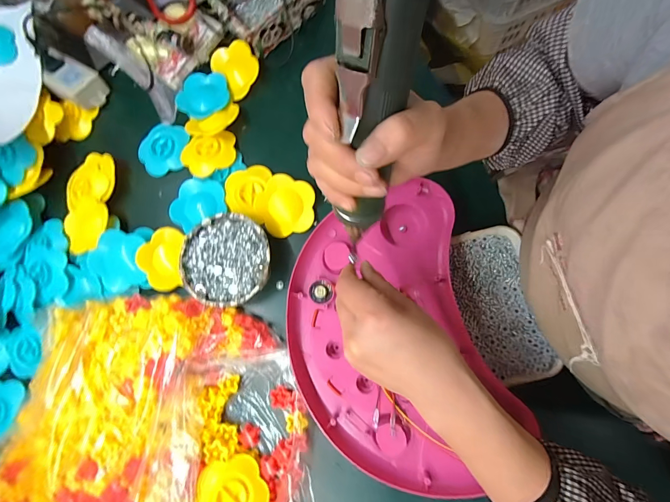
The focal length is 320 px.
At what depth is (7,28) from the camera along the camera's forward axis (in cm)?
49.9

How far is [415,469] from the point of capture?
0.34 metres

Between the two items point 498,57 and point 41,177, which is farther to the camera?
point 41,177

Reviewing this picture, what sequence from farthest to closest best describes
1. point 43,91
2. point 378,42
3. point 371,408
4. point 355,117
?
point 43,91 > point 371,408 > point 355,117 > point 378,42

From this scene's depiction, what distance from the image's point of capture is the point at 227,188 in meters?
0.45

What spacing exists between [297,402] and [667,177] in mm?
386

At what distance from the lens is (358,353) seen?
242 mm

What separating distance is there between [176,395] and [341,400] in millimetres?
198

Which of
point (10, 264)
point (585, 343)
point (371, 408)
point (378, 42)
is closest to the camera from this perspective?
point (378, 42)

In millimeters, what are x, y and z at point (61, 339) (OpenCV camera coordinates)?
(-331, 107, 392)

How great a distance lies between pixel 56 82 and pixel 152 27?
0.552 feet

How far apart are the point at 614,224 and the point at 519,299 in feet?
0.64

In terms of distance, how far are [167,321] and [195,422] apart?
0.13 meters

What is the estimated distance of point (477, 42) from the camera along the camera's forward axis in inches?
37.05

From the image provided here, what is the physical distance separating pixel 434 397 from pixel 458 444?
0.145 feet

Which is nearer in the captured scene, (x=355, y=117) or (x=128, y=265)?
(x=355, y=117)

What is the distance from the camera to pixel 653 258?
18.6 centimetres

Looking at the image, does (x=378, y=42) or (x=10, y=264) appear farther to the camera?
(x=10, y=264)

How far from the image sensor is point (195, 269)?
409 millimetres

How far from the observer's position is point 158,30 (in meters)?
0.47

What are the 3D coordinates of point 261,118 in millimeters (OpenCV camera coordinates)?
(-111, -201, 490)

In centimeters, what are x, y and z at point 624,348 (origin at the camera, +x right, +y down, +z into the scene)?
(18.6, 6.3, 20.8)

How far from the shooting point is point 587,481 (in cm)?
23.7
